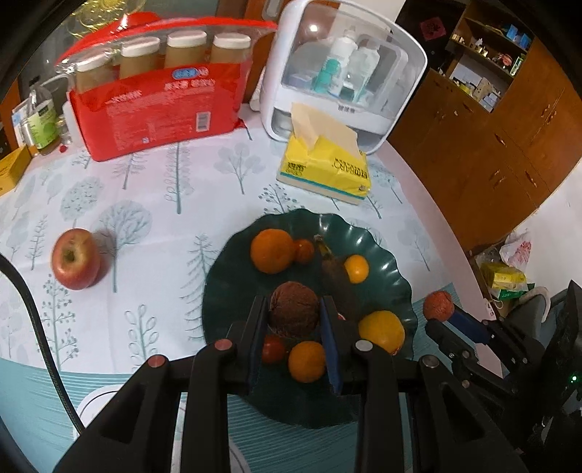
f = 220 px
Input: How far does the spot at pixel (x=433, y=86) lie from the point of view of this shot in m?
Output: Looks like 1.21m.
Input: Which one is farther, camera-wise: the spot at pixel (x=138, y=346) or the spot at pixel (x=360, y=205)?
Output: The spot at pixel (x=360, y=205) is the more distant one.
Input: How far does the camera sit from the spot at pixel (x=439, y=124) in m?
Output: The depth is 1.31m.
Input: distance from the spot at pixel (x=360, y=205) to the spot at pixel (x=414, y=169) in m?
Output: Close to 1.75m.
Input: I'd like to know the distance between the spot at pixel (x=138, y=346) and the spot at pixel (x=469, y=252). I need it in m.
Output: It comes to 1.87m.
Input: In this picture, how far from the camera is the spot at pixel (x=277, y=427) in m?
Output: It's roughly 0.16m from the lens.
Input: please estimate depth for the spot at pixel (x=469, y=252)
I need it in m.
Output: Its depth is about 1.29m.
